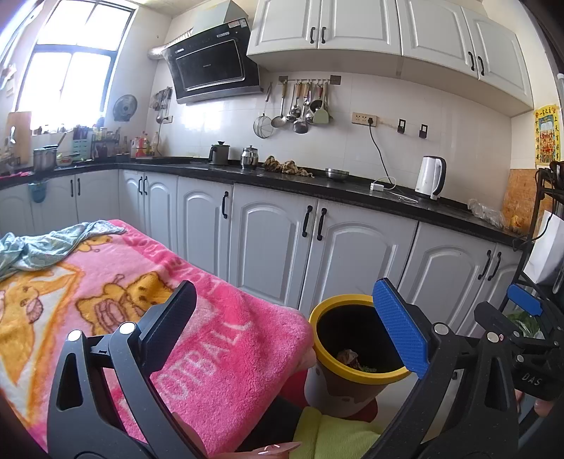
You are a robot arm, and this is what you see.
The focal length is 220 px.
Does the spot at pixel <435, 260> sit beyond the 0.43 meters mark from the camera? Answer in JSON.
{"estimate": true}

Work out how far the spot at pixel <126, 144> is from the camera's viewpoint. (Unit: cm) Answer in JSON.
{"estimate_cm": 173.7}

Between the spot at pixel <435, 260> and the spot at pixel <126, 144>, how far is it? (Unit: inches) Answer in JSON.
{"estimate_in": 104.4}

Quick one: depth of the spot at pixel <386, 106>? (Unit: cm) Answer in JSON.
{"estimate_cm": 107.8}

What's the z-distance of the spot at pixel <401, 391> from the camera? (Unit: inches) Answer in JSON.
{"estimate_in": 23.6}

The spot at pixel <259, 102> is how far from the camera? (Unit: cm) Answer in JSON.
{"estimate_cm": 139.5}

